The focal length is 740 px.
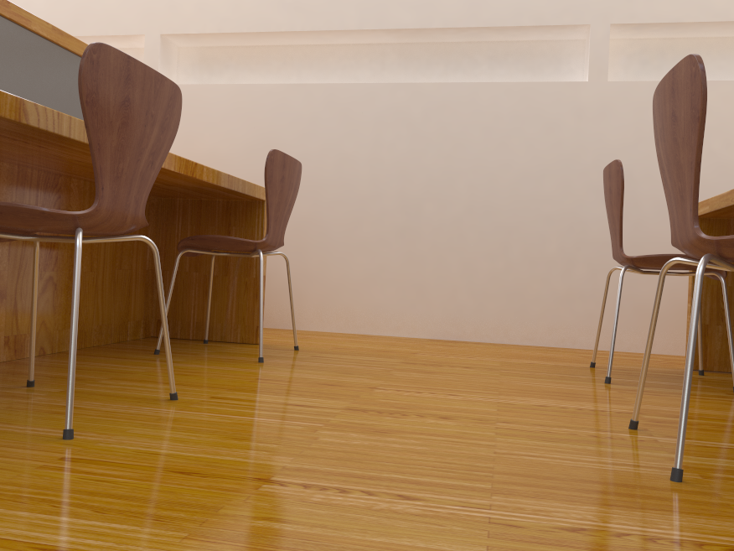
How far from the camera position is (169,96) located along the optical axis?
1.54 meters

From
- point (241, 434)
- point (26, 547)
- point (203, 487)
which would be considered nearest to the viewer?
point (26, 547)

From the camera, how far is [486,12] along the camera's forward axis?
3.46 metres

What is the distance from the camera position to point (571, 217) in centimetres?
339

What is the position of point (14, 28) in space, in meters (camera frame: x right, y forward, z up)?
(-1.02, 2.10, 0.71)

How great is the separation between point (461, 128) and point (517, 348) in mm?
1049

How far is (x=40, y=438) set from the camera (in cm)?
124

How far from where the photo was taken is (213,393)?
1.74m

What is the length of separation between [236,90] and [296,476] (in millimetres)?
2917

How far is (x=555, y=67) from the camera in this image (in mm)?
3617

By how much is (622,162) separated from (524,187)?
1.45 ft

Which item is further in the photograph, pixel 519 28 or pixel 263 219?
pixel 519 28

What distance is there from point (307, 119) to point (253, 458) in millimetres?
2657

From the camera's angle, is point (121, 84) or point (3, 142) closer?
point (121, 84)

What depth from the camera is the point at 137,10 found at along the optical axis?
3787 mm

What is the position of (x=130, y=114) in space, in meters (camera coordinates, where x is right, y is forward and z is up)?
(-0.45, 1.39, 0.30)

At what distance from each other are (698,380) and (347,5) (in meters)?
2.31

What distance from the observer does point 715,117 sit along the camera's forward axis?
10.8 feet

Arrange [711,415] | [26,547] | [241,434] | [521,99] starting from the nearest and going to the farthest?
[26,547] < [241,434] < [711,415] < [521,99]

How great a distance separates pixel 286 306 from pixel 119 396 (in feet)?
6.55

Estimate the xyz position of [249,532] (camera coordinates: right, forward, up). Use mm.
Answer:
(-136, 858, -295)

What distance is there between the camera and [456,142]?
3.49 m

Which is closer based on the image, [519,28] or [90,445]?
[90,445]
